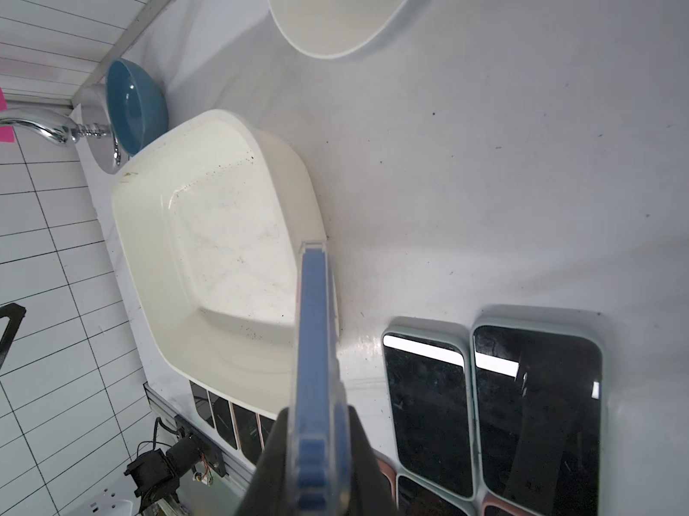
Operator: Which is the more faraway one, point (36, 293) or point (487, 373)? Tell me briefly.
Robot: Probably point (36, 293).
Operator: is the camera less than 20 cm away from point (127, 184)
Robot: Nope.
Operator: Tell me the distance from the camera to point (482, 297). Tell me briefly.
Robot: Approximately 22.8 cm.
